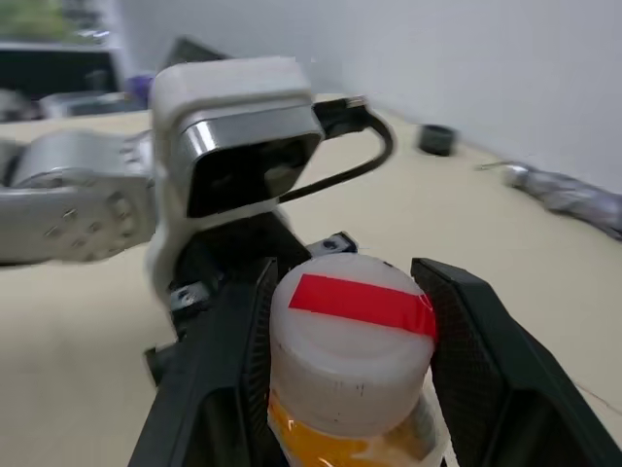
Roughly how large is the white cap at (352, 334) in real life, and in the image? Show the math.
True size ~ 4.1 cm
Endpoints: (352, 254), (352, 437)
Size in the image = 437 - 254 = 183 px
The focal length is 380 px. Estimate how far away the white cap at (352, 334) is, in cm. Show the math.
Distance = focal length * true size / size in the image = 380 * 4.1 / 183 = 8.5 cm
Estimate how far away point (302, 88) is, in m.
0.115
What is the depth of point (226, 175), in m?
0.116
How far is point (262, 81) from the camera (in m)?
0.114
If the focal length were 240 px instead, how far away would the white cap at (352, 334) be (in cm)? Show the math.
Distance = focal length * true size / size in the image = 240 * 4.1 / 183 = 5.4 cm
